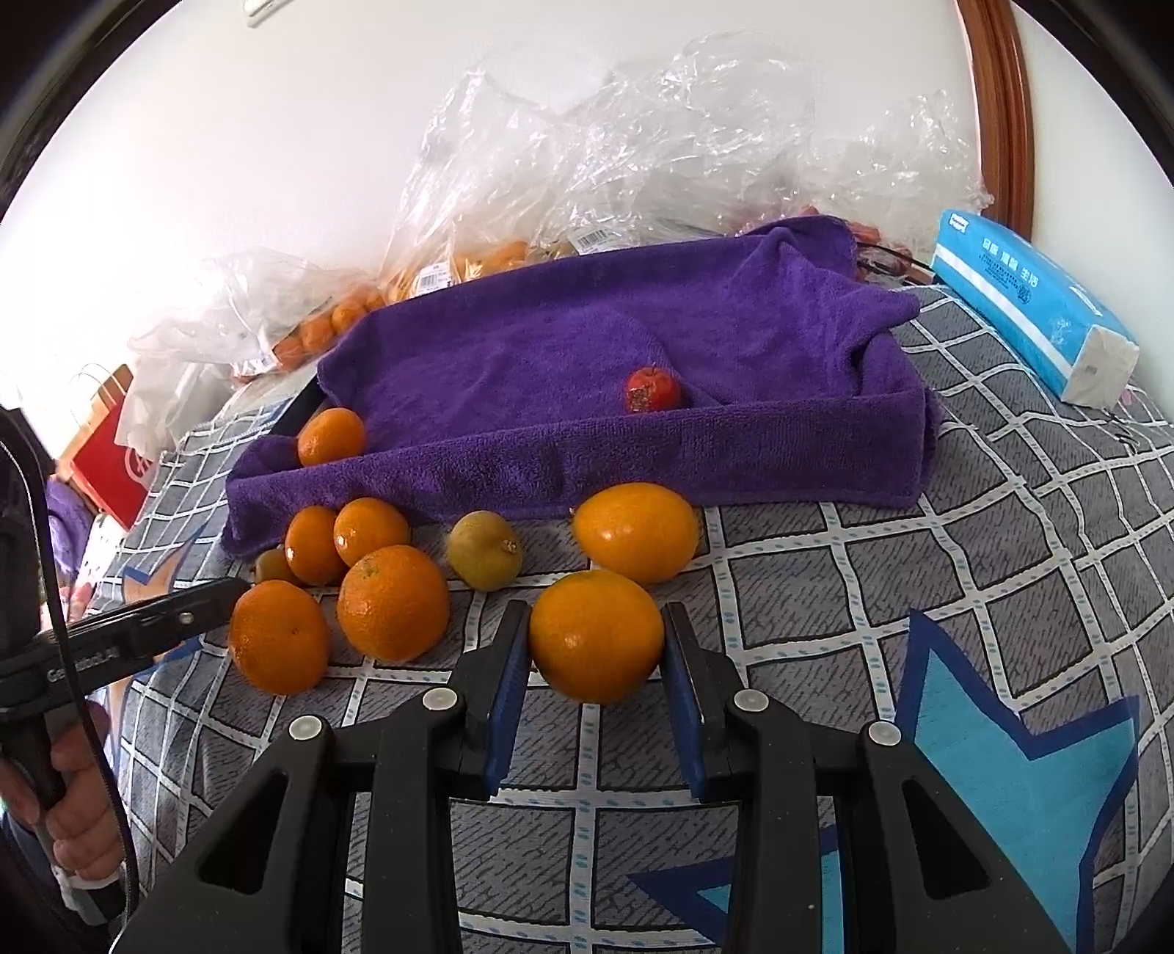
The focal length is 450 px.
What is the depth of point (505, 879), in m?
0.082
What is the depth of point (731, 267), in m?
0.267
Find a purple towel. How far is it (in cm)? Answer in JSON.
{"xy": [486, 392], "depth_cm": 23.9}
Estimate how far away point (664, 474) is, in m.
0.153
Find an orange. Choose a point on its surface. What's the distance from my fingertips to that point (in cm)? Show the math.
Where the fingertips would meet: at (600, 624), depth ≈ 12.9 cm
Orange: at (596, 630), depth ≈ 9.8 cm
Forward = object depth - fingertip depth = 9.8 - 12.9 = -3.1 cm
Right of the fingertips ≈ -0.1 cm
Down from the fingertips ≈ -0.8 cm
Total distance = √(forward² + right² + down²) = √((-3.1)² + (-0.1)² + (-0.8)²) = 3.2 cm
